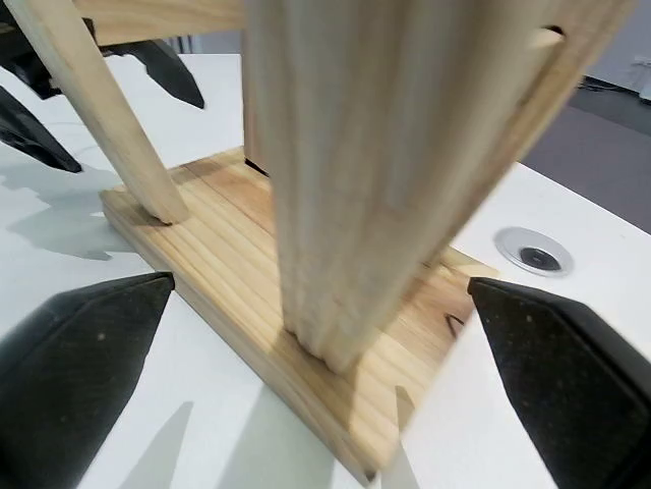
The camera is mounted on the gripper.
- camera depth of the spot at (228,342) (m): 0.164
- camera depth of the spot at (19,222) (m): 0.216
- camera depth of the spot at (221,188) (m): 0.236
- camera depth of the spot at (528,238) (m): 0.267
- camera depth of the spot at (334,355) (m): 0.127
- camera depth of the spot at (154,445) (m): 0.126
